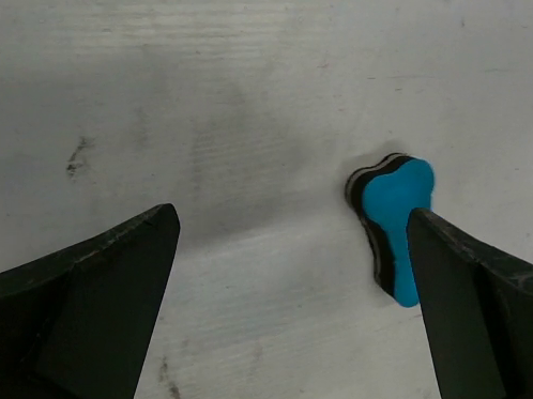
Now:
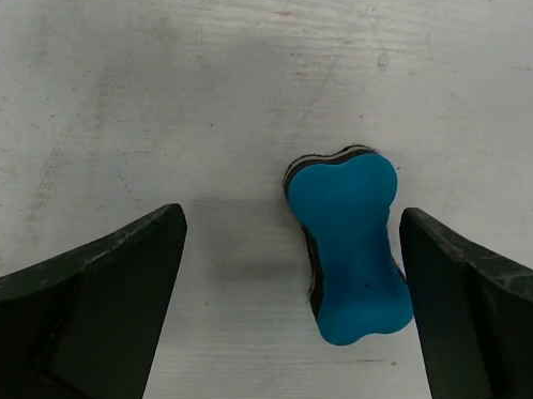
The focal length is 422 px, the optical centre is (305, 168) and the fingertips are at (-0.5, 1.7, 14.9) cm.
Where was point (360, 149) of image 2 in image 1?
[398, 156]
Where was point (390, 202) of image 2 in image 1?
[431, 191]
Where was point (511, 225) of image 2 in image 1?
[501, 184]
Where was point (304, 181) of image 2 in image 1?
[373, 190]
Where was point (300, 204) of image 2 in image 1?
[372, 207]
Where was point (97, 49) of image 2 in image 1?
[187, 125]
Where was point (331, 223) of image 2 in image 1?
[395, 217]
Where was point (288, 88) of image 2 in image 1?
[335, 122]
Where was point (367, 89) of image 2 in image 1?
[391, 110]
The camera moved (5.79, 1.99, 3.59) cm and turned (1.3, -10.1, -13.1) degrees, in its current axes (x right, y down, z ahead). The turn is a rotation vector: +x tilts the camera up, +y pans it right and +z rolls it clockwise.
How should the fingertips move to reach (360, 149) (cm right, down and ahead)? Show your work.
In image 1: (398, 156)
Lens distortion: small
Without the rotation = (398, 156) rotated by (-1.3, 10.1, 13.1) degrees = (479, 197)
Disparity in x = 479 - 360 = 119 px
Pixels from centre = 479 - 305 = 174 px
Depth = (focal length × move right - pixels from centre × move ahead) / disparity = (422 × 5.79 - 174 × 3.59) / 119 = (2443.38 - 624.66) / 119 = 1818.72 / 119 = 15.3 cm
Right of the camera = (x - centre x) × depth / focal length = (360 - 305) × 15.3 / 422 = 2.0 cm
Down from the camera = (y - centre y) × depth / focal length = (149 - 168) × 15.3 / 422 = -0.7 cm
From the fingertips = (right, down, depth) - fingertips = (2.0, -0.7, 15.3) - (-0.5, 1.7, 14.9) = (2.5, -2.4, 0.4) cm
If I closed now, would that point be between the fingertips? no
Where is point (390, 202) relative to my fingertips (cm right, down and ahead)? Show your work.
In image 1: (431, 191)
Lens distortion: small
Without the rotation = (431, 191) rotated by (-1.3, 10.1, 13.1) degrees = (507, 241)
Disparity in x = 507 - 390 = 117 px
Pixels from centre = 507 - 305 = 202 px
Depth = (focal length × move right - pixels from centre × move ahead) / disparity = (422 × 5.79 - 202 × 3.59) / 117 = (2443.38 - 725.18) / 117 = 1718.2 / 117 = 14.7 cm
Right of the camera = (x - centre x) × depth / focal length = (390 - 305) × 14.7 / 422 = 3.0 cm
Down from the camera = (y - centre y) × depth / focal length = (202 - 168) × 14.7 / 422 = 1.2 cm
From the fingertips = (right, down, depth) - fingertips = (3.0, 1.2, 14.7) - (-0.5, 1.7, 14.9) = (3.5, -0.5, -0.2) cm
If I closed now, would that point be between the fingertips? maybe
